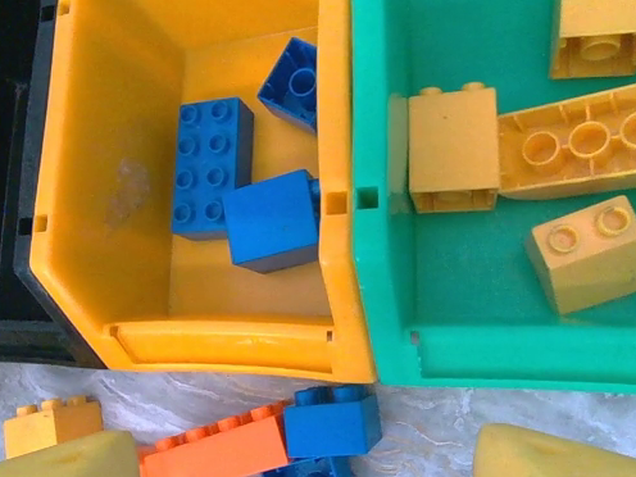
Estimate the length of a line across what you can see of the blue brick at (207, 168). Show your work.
Physical span ≈ 3.5 cm
Edge pixels: (176, 166), (250, 171)
Apparent span = sqrt((250 - 176)^2 + (171 - 166)^2) = 74 px
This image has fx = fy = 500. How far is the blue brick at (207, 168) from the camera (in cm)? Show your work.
Depth = focal length * physical span / apparent span = 500 * 3.5 / 74 = 23.6 cm
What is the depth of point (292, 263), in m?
0.221
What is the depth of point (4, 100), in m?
0.303
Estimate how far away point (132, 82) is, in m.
0.228
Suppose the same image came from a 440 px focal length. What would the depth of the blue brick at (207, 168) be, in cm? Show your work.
Depth = focal length * physical span / apparent span = 440 * 3.5 / 74 = 20.8 cm
